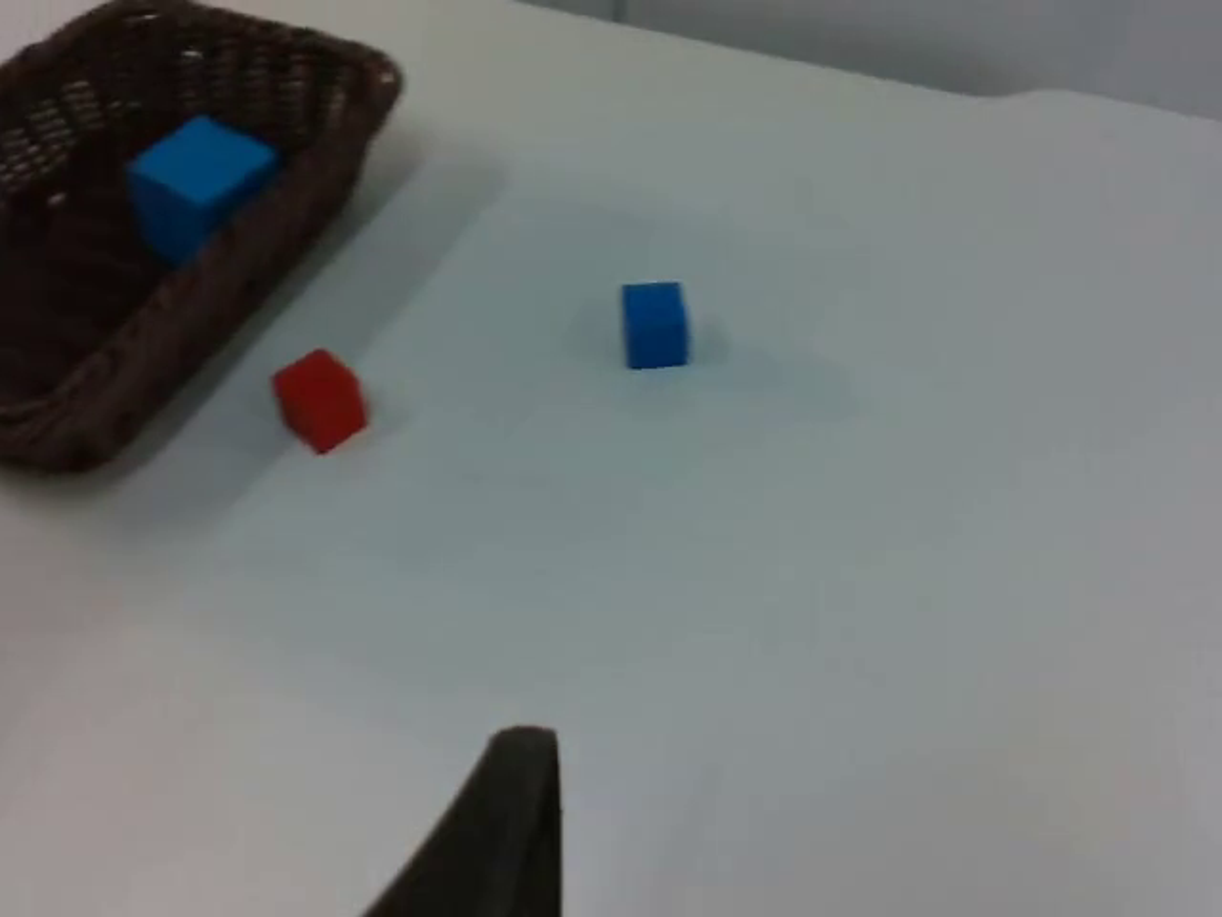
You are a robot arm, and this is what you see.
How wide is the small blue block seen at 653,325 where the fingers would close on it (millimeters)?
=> 31 mm
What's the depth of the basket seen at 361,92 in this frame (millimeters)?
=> 605 mm
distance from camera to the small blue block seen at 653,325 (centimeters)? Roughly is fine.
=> 53 cm
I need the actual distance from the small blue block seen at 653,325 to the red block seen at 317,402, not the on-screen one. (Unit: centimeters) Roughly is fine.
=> 15 cm
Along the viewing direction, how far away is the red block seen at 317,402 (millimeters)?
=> 500 mm
